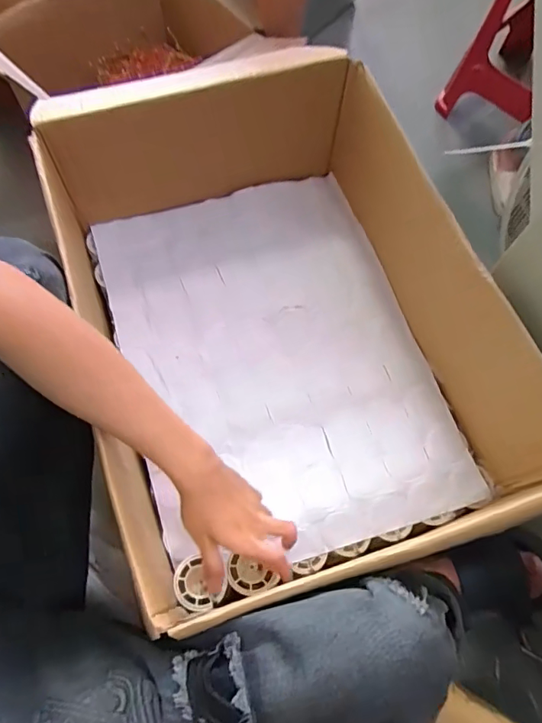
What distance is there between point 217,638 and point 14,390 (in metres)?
0.289

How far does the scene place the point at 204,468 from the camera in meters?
0.437

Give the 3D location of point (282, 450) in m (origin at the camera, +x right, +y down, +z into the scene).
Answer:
(0.013, 0.117, 0.606)

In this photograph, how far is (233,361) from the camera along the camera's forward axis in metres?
0.656

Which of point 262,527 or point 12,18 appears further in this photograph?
point 12,18

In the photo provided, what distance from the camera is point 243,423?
623 millimetres

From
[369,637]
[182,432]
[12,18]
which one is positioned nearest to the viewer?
[369,637]

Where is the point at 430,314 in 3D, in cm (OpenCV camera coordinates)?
(26.0, -7.2, 79.2)

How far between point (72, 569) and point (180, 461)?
228 millimetres

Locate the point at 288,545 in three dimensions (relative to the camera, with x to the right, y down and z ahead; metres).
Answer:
(0.018, 0.207, 0.521)

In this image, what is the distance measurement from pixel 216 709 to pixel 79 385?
0.263 metres

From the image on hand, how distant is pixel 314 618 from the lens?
1.123 ft

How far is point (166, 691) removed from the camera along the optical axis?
0.349 meters

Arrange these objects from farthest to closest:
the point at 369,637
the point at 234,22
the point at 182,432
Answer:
the point at 234,22
the point at 182,432
the point at 369,637

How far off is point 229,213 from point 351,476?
433mm

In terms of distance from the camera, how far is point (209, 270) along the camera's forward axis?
2.310 ft

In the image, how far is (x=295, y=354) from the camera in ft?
2.186

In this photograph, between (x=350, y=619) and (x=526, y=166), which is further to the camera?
(x=526, y=166)

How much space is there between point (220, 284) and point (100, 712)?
1.692 ft

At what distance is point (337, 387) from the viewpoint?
65.0 centimetres

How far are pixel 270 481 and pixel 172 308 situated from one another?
0.277m

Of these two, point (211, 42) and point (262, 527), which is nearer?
point (262, 527)

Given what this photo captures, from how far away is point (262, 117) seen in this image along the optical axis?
673mm
